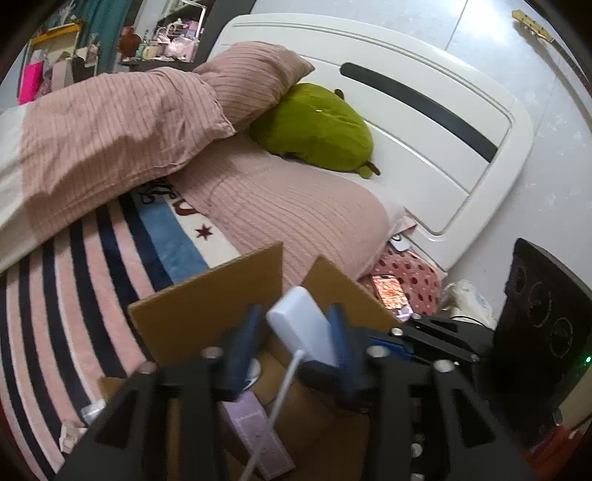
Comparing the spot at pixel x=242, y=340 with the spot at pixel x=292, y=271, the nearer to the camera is the spot at pixel x=242, y=340.
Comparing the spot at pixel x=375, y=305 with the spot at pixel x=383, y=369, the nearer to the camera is the spot at pixel x=383, y=369.
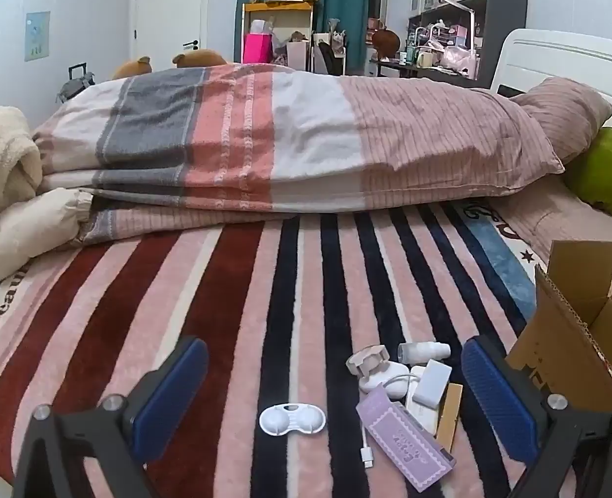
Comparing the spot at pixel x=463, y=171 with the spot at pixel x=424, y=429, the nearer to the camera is the spot at pixel x=424, y=429.
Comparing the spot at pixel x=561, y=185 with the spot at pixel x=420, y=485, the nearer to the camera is the spot at pixel x=420, y=485.
